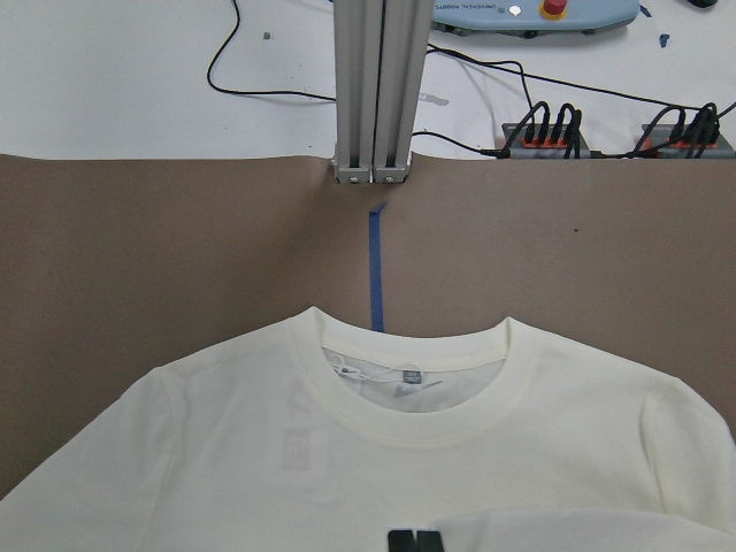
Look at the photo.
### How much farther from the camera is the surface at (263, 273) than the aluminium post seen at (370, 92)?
68 mm.

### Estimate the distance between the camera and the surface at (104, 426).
404 mm.

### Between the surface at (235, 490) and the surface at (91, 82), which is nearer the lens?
The surface at (235, 490).

